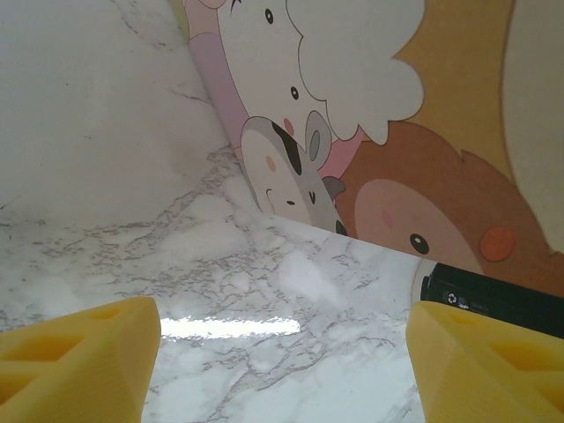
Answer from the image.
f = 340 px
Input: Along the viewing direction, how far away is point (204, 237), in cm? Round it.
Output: 14 cm
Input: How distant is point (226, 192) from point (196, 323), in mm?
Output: 57 mm
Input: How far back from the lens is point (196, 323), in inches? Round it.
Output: 6 in
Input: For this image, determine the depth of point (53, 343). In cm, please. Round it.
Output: 7 cm
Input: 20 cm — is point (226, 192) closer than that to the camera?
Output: yep
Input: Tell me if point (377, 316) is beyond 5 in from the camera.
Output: yep
